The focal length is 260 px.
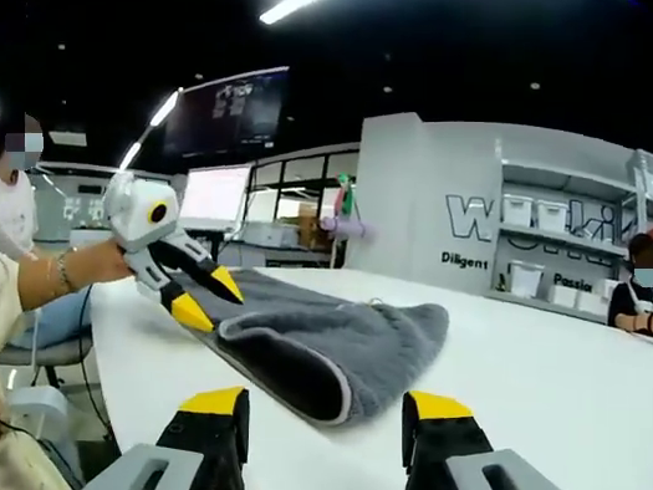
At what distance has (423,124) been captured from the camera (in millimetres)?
2849

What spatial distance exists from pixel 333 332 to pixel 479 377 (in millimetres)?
178

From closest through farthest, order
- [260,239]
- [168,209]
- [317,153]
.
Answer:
1. [168,209]
2. [260,239]
3. [317,153]

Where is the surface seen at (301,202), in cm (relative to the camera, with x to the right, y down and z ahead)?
(-44.9, -78.9, 476.8)

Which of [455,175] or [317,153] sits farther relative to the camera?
[317,153]

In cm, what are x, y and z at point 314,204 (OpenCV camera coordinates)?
(-21.3, -71.0, 457.8)

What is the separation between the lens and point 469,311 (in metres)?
0.613

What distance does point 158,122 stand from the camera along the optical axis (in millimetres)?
3045

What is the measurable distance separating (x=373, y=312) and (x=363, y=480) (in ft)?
1.034

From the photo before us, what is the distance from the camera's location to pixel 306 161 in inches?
187.43

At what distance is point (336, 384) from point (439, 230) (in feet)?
9.301

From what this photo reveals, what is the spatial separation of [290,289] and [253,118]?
0.659 meters

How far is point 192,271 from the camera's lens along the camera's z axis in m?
0.270

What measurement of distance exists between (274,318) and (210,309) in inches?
4.55

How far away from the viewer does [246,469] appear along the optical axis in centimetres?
9.2

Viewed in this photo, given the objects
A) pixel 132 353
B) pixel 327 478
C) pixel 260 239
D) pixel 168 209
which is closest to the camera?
pixel 327 478

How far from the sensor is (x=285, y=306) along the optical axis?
39.6cm

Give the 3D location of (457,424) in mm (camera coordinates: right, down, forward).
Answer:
(47, 61, 68)

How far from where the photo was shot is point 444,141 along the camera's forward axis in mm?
2699

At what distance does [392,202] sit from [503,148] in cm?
148.6

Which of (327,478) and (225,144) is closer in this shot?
(327,478)

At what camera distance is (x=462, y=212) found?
8.416 feet

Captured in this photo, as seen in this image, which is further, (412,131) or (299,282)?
(412,131)
